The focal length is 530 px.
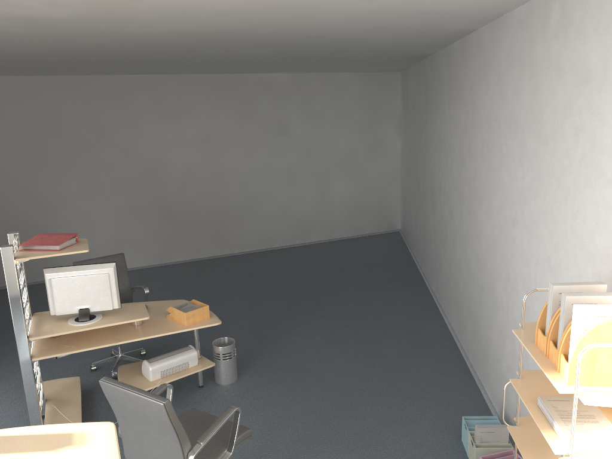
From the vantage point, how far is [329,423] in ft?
13.6

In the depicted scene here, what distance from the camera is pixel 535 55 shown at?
3.18 meters

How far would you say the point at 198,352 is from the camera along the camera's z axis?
15.3 ft

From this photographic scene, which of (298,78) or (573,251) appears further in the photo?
(298,78)

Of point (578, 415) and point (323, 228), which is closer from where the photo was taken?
point (578, 415)

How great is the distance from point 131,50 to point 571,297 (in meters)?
4.40

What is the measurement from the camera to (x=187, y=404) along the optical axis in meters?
4.48

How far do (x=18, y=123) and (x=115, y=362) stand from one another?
163 inches

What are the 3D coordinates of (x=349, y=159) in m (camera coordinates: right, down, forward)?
(0.80, -1.28, 9.65)

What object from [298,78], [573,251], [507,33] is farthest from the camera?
[298,78]

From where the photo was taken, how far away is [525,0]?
3213 mm

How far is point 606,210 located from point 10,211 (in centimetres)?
766

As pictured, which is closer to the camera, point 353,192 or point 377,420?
point 377,420

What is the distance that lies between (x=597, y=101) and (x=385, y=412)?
2831mm

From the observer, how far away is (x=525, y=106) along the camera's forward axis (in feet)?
11.1

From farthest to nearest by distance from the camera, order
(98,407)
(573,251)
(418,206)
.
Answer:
1. (418,206)
2. (98,407)
3. (573,251)

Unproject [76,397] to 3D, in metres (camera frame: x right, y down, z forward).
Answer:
(-1.90, 1.39, 4.40)

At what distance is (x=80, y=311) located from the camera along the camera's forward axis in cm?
402

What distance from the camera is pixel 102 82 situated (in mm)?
7773

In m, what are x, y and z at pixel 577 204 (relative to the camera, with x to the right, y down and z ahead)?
(1.36, -0.13, 2.66)

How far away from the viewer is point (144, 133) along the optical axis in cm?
815

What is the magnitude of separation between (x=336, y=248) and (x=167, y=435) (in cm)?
669

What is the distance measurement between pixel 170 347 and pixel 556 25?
14.9 feet
